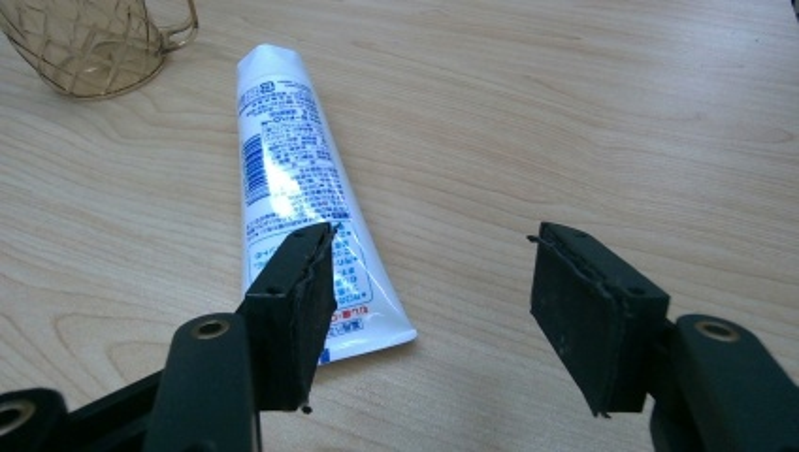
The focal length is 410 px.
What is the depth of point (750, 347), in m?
0.061
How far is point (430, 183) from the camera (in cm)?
19.6
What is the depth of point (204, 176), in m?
0.202
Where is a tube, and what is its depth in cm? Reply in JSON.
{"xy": [293, 179], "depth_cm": 15.9}
